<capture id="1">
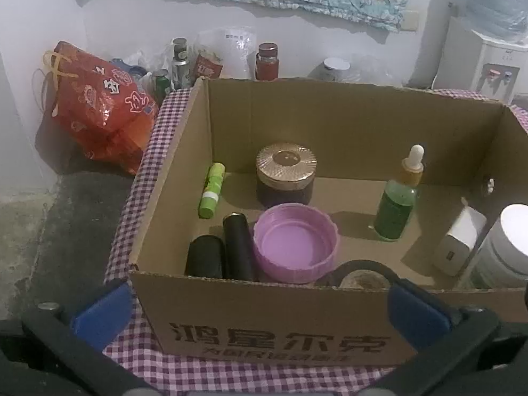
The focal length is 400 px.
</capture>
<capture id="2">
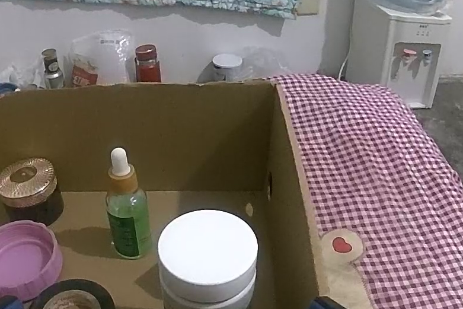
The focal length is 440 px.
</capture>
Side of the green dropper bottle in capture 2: left.
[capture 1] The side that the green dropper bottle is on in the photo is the right.
